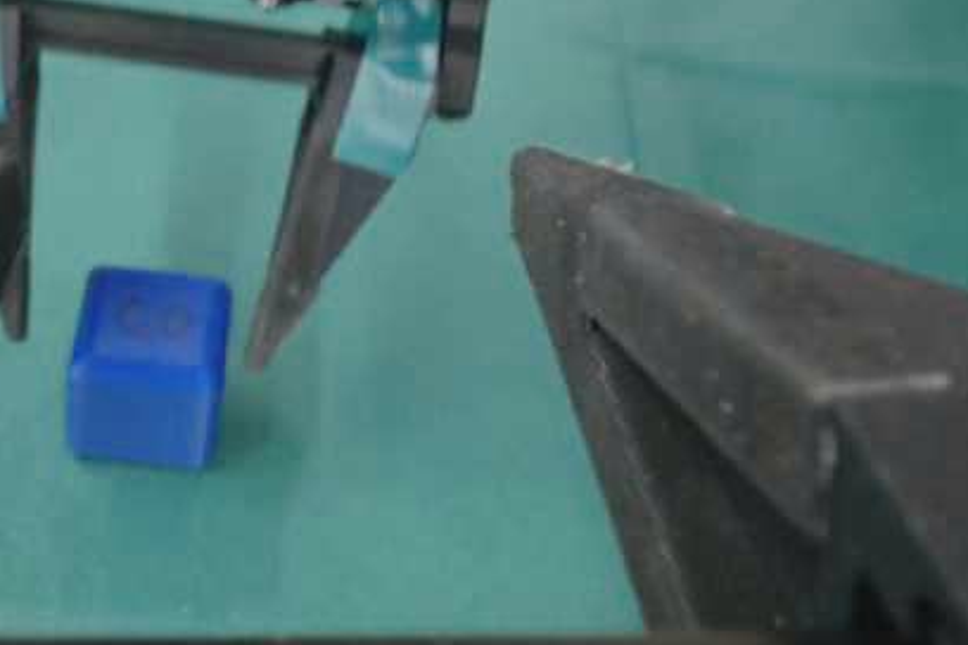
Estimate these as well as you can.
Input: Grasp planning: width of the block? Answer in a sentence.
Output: It's about 3.9 centimetres across.
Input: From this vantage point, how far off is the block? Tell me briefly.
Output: Maybe 39.4 centimetres.
